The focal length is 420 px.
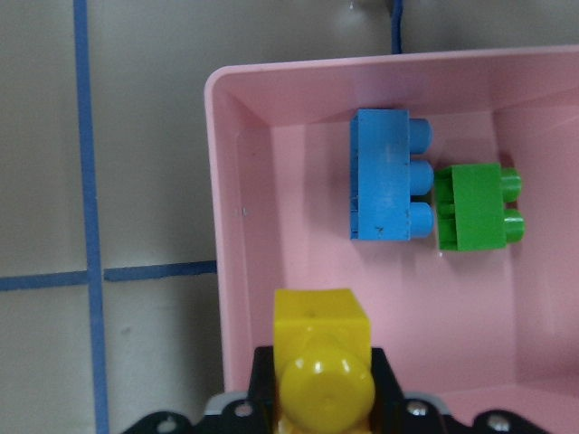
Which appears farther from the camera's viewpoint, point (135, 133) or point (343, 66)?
point (135, 133)

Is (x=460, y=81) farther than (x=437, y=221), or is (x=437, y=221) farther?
(x=437, y=221)

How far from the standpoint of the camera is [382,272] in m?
0.33

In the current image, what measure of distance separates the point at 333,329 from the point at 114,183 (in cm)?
25.0

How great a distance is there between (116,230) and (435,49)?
0.962 ft

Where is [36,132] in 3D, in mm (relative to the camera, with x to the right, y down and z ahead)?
(-196, -66, 321)

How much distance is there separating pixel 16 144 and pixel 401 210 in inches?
11.58

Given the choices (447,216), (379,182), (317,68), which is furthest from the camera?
(447,216)

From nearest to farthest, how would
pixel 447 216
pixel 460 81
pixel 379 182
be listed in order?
1. pixel 460 81
2. pixel 379 182
3. pixel 447 216

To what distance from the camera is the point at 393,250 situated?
33.4 centimetres

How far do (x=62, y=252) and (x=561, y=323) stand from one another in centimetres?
40.0

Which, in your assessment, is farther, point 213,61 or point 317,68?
point 213,61

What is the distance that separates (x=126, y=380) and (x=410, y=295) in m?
0.23

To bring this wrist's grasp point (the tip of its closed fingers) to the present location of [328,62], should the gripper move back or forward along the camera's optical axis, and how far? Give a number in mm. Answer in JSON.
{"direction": "forward", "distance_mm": 72}

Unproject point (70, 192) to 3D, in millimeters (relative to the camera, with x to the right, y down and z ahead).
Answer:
(-170, -20, 322)

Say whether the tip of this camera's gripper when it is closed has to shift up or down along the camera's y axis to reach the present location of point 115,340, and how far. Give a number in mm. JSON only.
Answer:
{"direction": "down", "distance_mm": 36}

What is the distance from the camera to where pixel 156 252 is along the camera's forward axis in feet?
1.06

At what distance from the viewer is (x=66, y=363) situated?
318mm

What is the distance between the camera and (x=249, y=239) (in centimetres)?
32.4

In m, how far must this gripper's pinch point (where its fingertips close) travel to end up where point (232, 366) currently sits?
0.08

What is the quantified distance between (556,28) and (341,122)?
20.3 cm

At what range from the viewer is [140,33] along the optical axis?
32.9 cm

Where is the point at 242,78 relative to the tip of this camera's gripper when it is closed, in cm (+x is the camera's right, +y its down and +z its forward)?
(-4.0, -13.6, 7.5)

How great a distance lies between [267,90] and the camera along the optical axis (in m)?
0.26

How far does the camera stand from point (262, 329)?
12.71 inches

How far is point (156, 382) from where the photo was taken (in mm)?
322

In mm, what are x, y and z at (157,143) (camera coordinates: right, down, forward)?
(-104, -59, 327)
